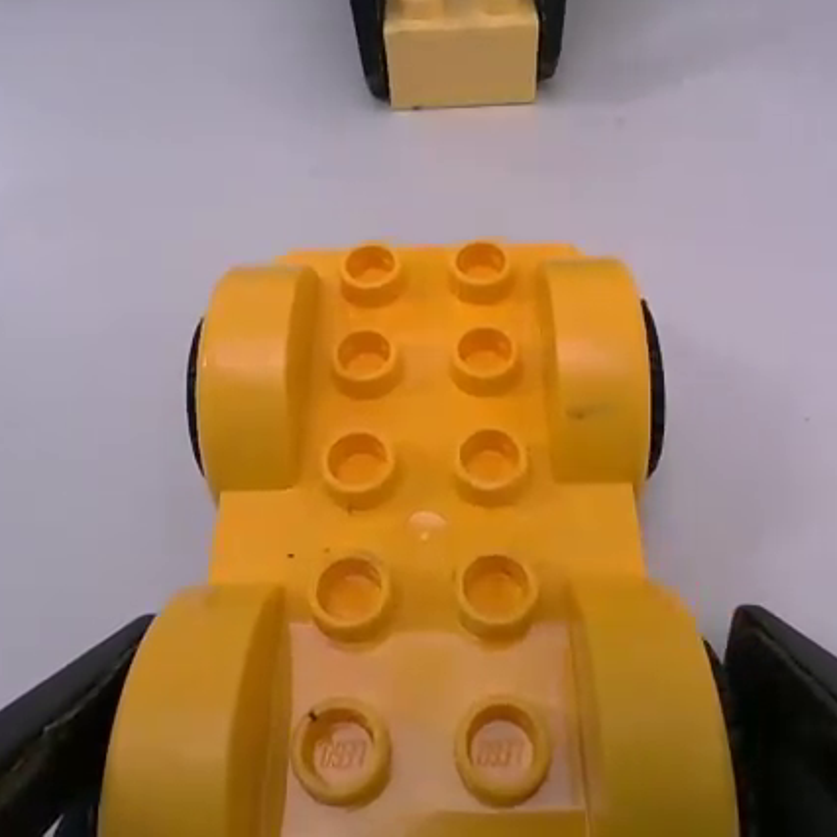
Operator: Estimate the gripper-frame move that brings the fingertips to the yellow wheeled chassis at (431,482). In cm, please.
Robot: 0.3 left, 2.0 up, 0.9 forward
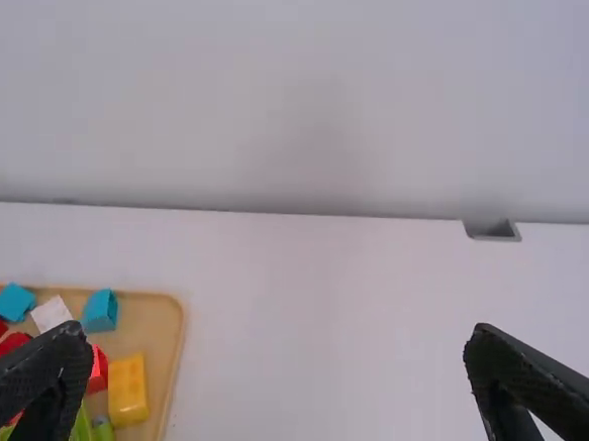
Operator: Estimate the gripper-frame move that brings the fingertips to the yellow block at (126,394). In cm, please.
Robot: 13.3 left, 23.5 down, 16.9 forward
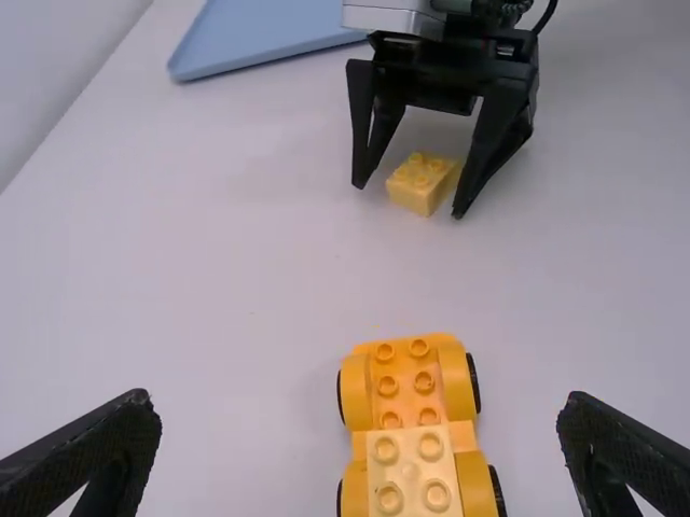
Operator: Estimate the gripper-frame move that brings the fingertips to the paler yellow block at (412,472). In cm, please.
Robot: 2.0 right, 5.8 down, 3.0 forward
